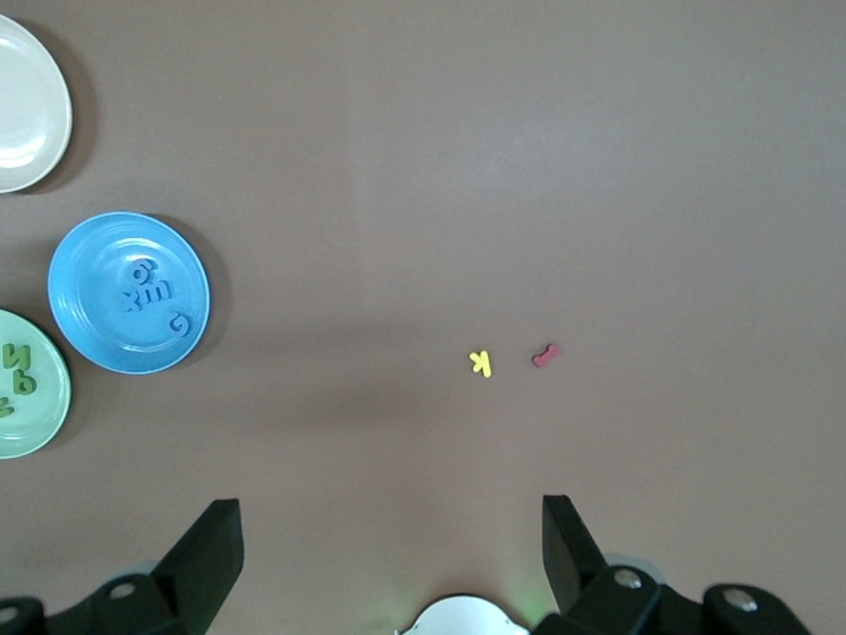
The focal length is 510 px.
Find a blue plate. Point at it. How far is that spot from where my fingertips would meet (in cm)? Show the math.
Where the fingertips would meet: pixel (392, 506), depth: about 16.4 cm
Blue plate: pixel (127, 283), depth: about 62.9 cm
Forward = object depth - fingertip depth = 62.9 - 16.4 = 46.5 cm
Right of the fingertips: about -35.9 cm
Down from the fingertips: about -10.4 cm
Straight-line distance = sqrt(forward^2 + right^2 + down^2) = sqrt(46.5^2 + (-35.9)^2 + (-10.4)^2) = 59.7 cm
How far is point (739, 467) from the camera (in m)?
0.665
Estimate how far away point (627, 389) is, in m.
0.649
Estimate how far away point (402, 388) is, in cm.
65.6
